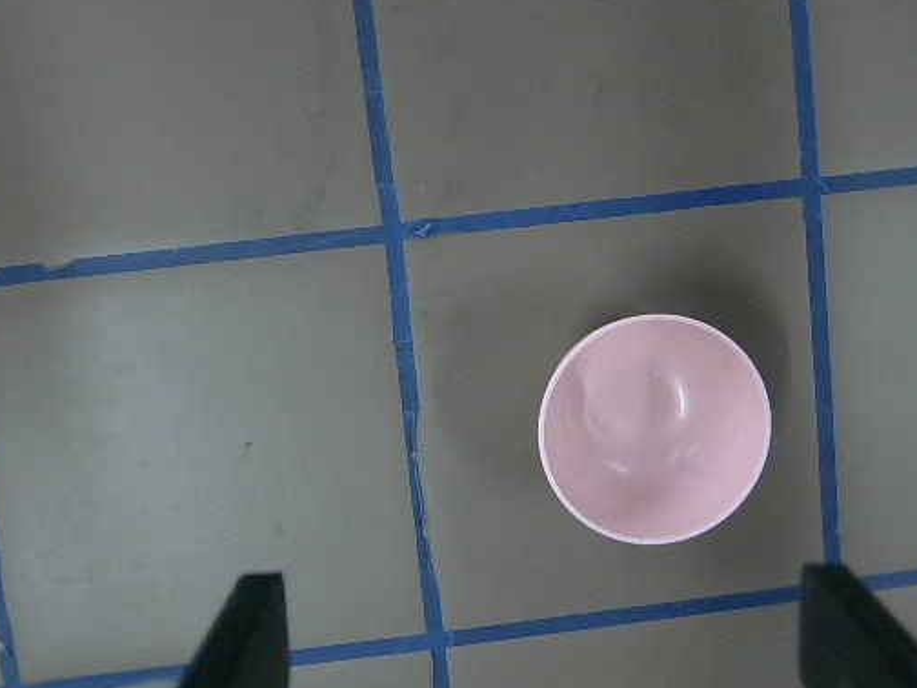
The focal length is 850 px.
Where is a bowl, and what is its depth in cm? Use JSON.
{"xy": [655, 410], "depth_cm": 47.8}
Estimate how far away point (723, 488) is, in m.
0.441
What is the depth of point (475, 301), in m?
0.469
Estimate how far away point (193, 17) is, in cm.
44.5
